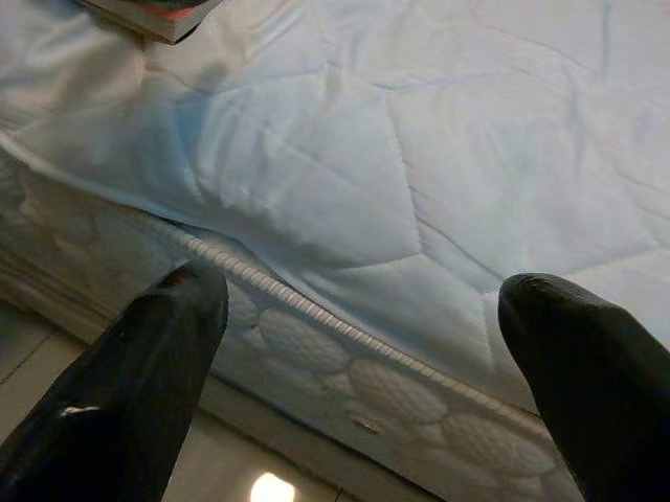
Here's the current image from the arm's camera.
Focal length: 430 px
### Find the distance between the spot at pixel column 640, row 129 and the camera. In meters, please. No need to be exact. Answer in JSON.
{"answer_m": 0.23}

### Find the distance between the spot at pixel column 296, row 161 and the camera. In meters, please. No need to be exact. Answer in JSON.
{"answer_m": 0.22}

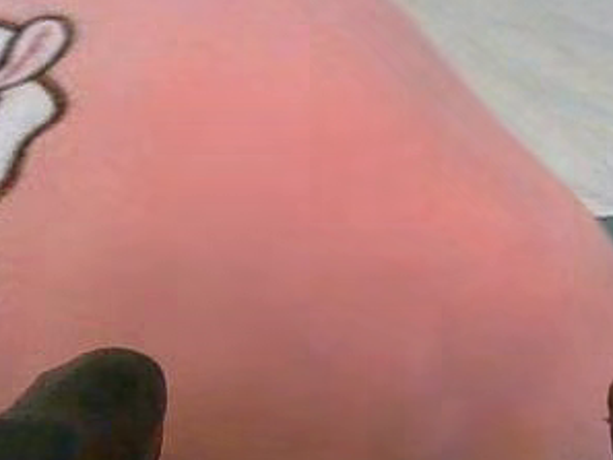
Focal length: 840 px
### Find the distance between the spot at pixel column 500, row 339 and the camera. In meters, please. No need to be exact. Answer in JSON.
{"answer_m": 0.18}

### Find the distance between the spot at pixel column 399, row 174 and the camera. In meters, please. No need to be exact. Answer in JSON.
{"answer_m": 0.20}

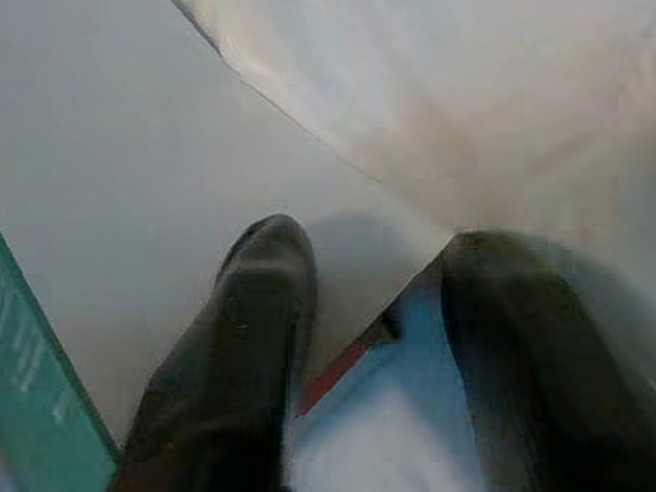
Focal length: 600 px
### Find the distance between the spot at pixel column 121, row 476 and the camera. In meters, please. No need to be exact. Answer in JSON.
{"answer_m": 0.06}

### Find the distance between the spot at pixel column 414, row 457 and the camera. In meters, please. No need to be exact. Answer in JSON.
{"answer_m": 0.11}

